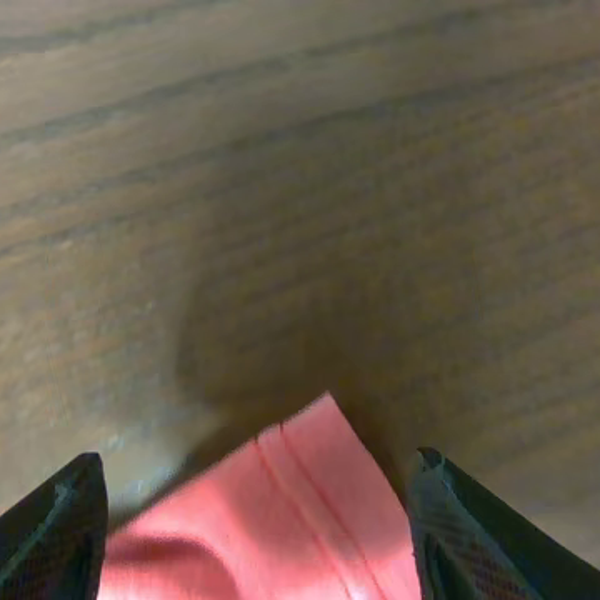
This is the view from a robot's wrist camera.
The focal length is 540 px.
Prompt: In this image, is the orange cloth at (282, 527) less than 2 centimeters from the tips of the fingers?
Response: no

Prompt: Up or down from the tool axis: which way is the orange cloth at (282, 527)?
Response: down

